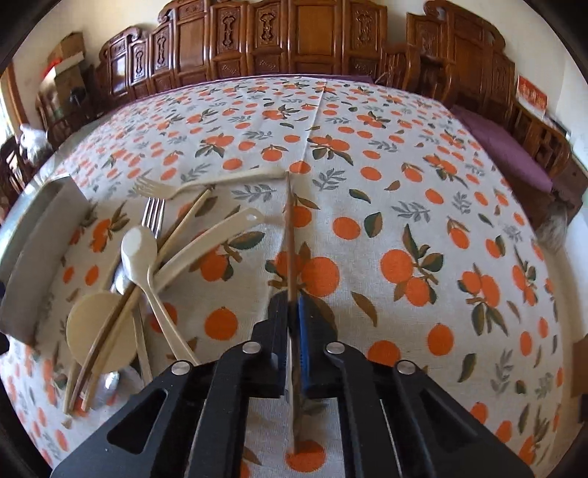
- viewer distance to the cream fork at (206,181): 0.196 m
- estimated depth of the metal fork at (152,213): 0.171 m
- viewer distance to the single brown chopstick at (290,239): 0.157 m
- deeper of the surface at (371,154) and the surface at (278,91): the surface at (278,91)
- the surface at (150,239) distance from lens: 0.133 m
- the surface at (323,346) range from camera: 0.080 m
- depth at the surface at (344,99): 0.335 m
